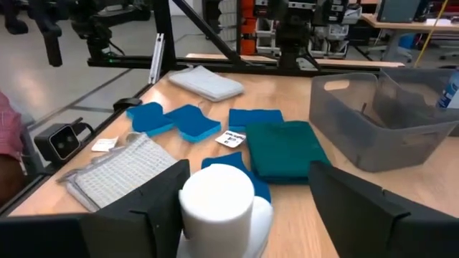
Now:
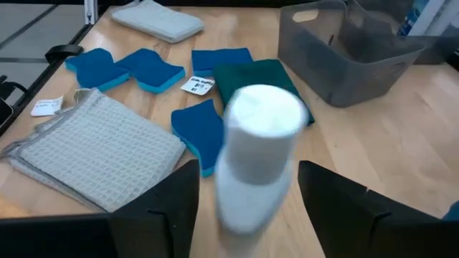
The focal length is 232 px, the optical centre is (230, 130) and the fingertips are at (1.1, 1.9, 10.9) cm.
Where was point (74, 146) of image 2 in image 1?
[117, 178]
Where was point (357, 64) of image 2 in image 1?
[384, 130]
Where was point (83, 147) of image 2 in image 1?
[123, 180]
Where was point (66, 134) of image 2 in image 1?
[113, 167]
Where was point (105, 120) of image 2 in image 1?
[146, 160]
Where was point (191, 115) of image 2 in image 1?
[220, 163]
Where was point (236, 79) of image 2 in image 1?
[265, 137]
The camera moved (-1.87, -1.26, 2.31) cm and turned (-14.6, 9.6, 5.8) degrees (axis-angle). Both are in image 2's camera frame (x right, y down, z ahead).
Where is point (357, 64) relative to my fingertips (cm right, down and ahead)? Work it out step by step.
Same point in image 1: (384, 130)
Lens distortion: small
Without the rotation = (384, 130) rotated by (14.6, -9.6, -5.8) degrees = (334, 59)
Disparity in x = 334 - 357 = -23 px
Pixels from centre = 334 - 230 = 104 px
Depth = (focal length * move right - pixels from centre * move ahead) / disparity = (232 * (-1.87) - 104 * 2.31) / (-23) = (-433.84 - 240.24) / (-23) = -674.08 / (-23) = 29.3 cm
Right of the camera = (x - centre x) * depth / focal length = (357 - 230) * 29.3 / 232 = 16.0 cm
Down from the camera = (y - centre y) * depth / focal length = (64 - 130) * 29.3 / 232 = -8.3 cm
Offset = (right, down, depth) - fingertips = (16.0, -8.3, 29.3) - (1.1, 1.9, 10.9) = (14.9, -10.2, 18.4) cm
Is that point where the fingertips would close? no
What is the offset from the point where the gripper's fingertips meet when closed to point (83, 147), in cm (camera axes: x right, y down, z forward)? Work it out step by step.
Same point in image 1: (123, 180)
Lens distortion: small
Without the rotation = (123, 180) rotated by (14.6, -9.6, -5.8) degrees = (79, 135)
Disparity in y = 135 - 147 = -12 px
Pixels from centre = 135 - 130 = 5 px
Depth = (focal length * move down - pixels from centre * move ahead) / disparity = (232 * (-1.26) - 5 * 2.31) / (-12) = (-292.32 - 11.55) / (-12) = -303.87 / (-12) = 25.3 cm
Right of the camera ~ -16.2 cm
Down from the camera ~ 1.9 cm
Offset = (right, down, depth) - fingertips = (-16.2, 1.9, 25.3) - (1.1, 1.9, 10.9) = (-17.3, 0.0, 14.4) cm
Is that point where the fingertips would close? no
